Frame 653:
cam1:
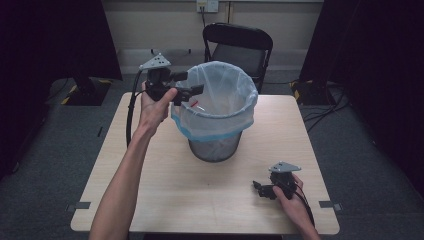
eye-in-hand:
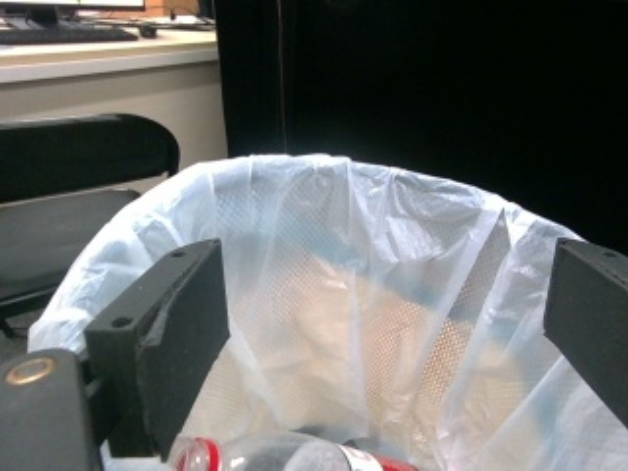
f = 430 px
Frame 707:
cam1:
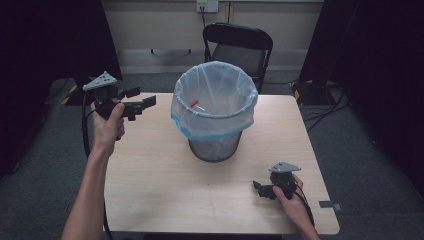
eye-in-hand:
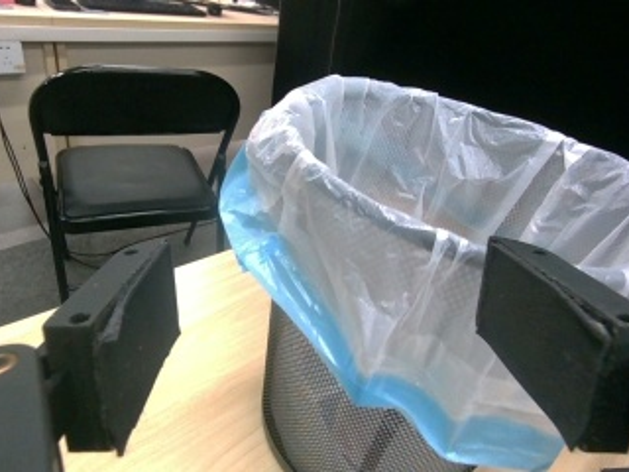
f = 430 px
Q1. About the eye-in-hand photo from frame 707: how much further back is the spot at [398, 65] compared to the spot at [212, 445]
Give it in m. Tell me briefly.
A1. About 1.102 meters further away.

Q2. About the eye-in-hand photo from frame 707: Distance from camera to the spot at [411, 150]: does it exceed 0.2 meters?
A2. Yes.

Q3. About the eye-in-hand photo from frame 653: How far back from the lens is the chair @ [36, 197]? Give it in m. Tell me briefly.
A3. 0.831 meters.

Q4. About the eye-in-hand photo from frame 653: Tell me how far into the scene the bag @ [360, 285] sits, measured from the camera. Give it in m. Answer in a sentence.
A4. The bag @ [360, 285] sits about 0.290 meters away.

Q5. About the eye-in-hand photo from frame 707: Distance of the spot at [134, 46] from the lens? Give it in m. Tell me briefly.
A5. Approximately 1.340 meters.

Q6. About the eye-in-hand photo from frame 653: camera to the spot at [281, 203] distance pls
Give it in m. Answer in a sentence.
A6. Its depth is about 0.262 meters.

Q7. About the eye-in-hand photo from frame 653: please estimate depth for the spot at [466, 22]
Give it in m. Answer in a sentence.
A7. It's 1.071 meters away.

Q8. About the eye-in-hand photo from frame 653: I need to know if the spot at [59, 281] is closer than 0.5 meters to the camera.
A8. No.

